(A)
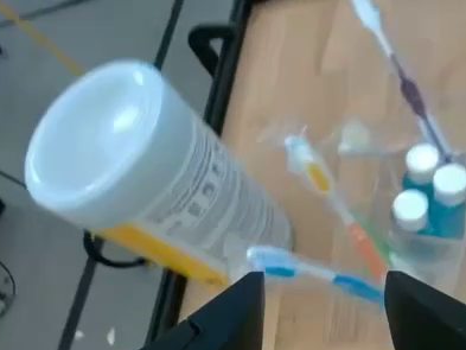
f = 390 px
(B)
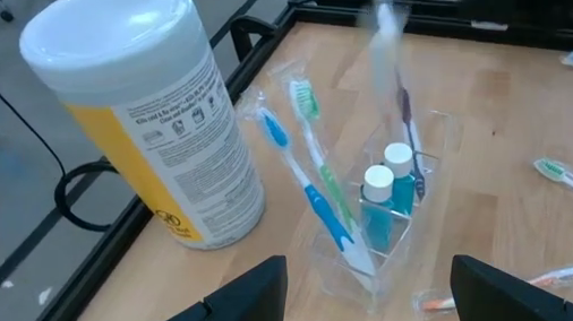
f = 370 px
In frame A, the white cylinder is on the left.
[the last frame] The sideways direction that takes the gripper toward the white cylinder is left.
